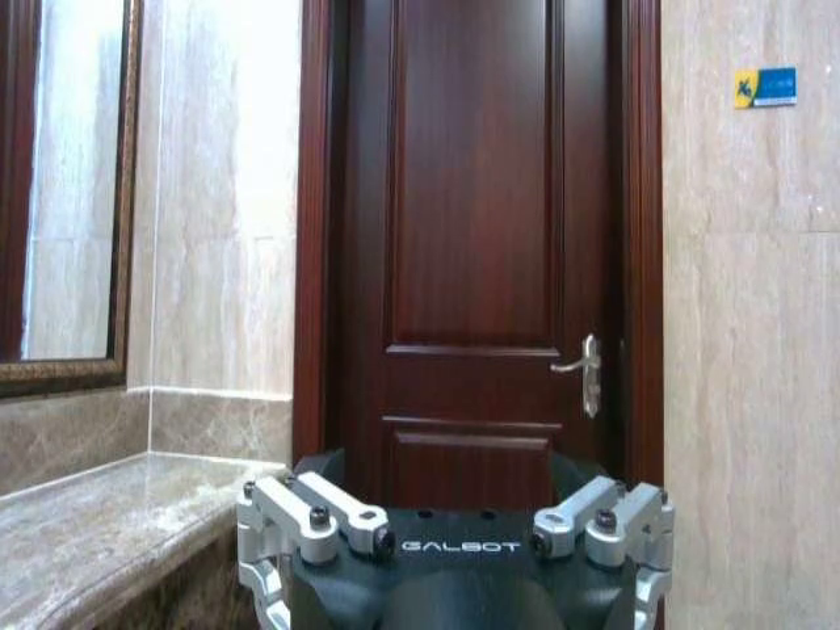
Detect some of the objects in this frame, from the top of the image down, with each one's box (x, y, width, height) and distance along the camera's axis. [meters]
- framed mirror: [0, 0, 143, 396]; 1.003 m
- brown wooden door: [328, 0, 294, 508]; 1.059 m
- blue and yellow sign: [735, 67, 62, 42]; 0.892 m
- silver door handle: [550, 335, 51, 84]; 1.000 m

